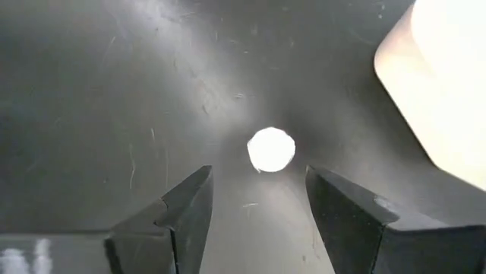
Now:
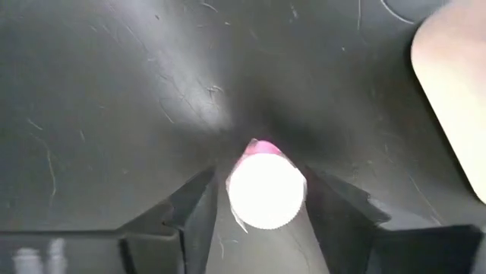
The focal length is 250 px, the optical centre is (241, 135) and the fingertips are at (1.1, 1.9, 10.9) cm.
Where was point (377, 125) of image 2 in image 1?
[356, 116]
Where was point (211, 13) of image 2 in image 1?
[235, 45]
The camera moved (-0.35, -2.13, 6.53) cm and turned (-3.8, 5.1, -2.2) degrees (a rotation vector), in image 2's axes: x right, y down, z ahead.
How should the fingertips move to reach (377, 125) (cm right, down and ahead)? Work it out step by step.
Same point in image 1: (356, 116)
Lens distortion: small
Corrected for the turn = (356, 116) rotated by (3.8, -5.1, 2.2) degrees = (332, 104)
Disparity in x = 332 − 377 = -45 px
Pixels from centre = 332 − 241 = 91 px
Depth = (focal length × move right − pixels from centre × move ahead) ÷ disparity = (250 × (-0.35) − 91 × 6.53) ÷ (-45) = (-87.5 − 594.23) ÷ (-45) = -681.73 ÷ (-45) = 15.1 cm
Right of the camera = (x − centre x) × depth ÷ focal length = (377 − 241) × 15.1 ÷ 250 = 8.2 cm
Down from the camera = (y − centre y) × depth ÷ focal length = (125 − 135) × 15.1 ÷ 250 = -0.6 cm
Offset = (right, down, depth) − fingertips = (8.2, -0.6, 15.1) − (1.1, 1.9, 10.9) = (7.1, -2.5, 4.2) cm
Would the fingertips close on that exact spot? no
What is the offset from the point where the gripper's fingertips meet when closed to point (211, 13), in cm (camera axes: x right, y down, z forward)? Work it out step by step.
Same point in image 1: (235, 45)
Lens distortion: small
Corrected for the turn = (235, 45) rotated by (3.8, -5.1, 2.2) degrees = (216, 25)
Disparity in y = 25 − 13 = 12 px
Pixels from centre = 25 − 135 = -110 px
Depth = (focal length × move down − pixels from centre × move ahead) ÷ disparity = (250 × (-2.13) − (-110) × 6.53) ÷ 12 = (-532.5 − (-718.3)) ÷ 12 = 185.8 ÷ 12 = 15.5 cm
Right of the camera = (x − centre x) × depth ÷ focal length = (211 − 241) × 15.5 ÷ 250 = -1.9 cm
Down from the camera = (y − centre y) × depth ÷ focal length = (13 − 135) × 15.5 ÷ 250 = -7.6 cm
Offset = (right, down, depth) − fingertips = (-1.9, -7.6, 15.5) − (1.1, 1.9, 10.9) = (-3.0, -9.5, 4.6) cm
Would the fingertips close on that exact spot? no
